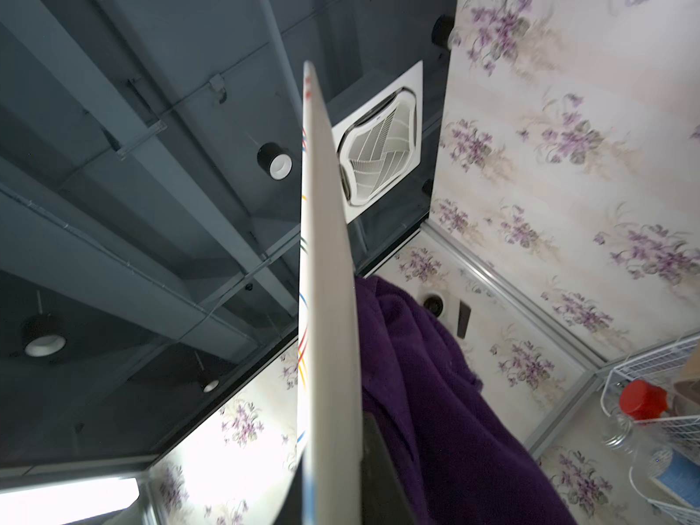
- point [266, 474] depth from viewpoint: 0.720 metres
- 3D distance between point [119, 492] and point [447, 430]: 0.871 metres
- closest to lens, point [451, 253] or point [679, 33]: point [679, 33]
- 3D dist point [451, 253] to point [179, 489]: 0.939 metres
